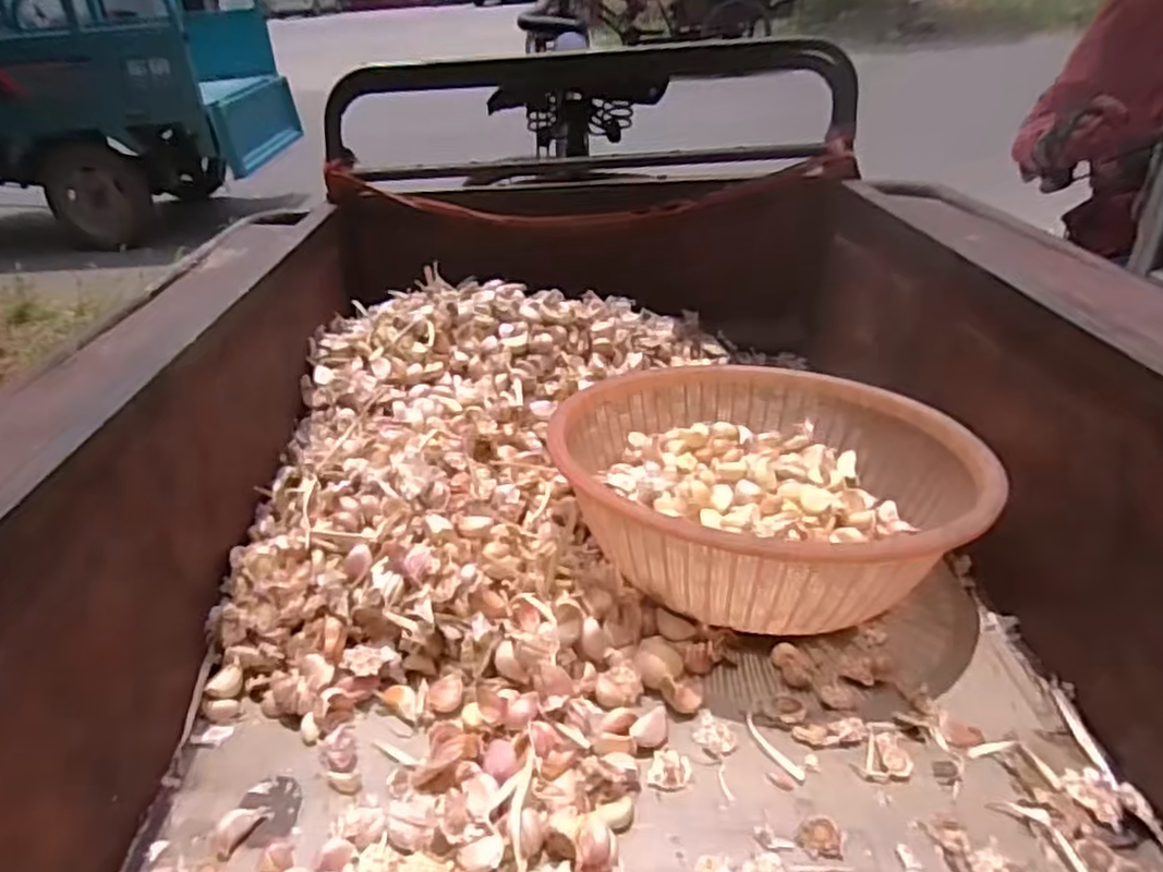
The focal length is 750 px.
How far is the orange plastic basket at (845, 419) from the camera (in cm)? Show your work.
Edges: (558, 471), (1005, 471)
Real span ≈ 40.1 cm
Span in the image = 1005 − 558 = 447 px
Distance = focal length × real span ÷ span in the image = 750 × 40.1 ÷ 447 = 67.3 cm
